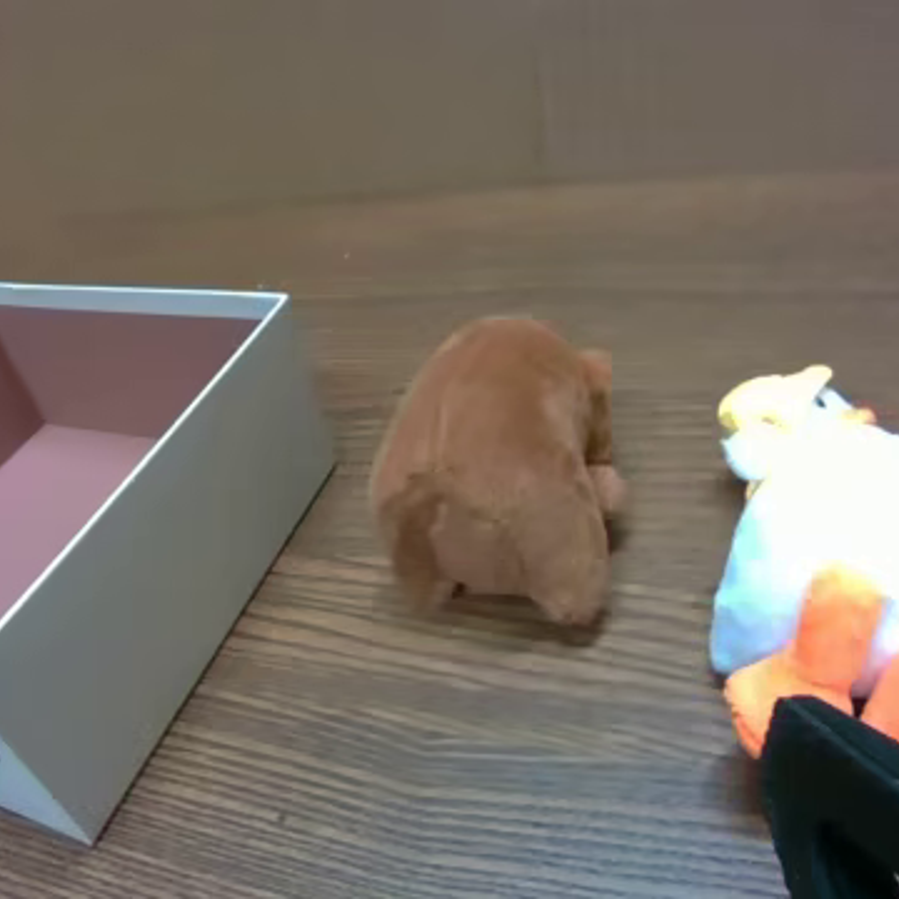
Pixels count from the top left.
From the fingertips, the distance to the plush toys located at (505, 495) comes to 168 millimeters.
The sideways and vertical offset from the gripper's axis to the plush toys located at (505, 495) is 43 millimeters to the right and 49 millimeters down.
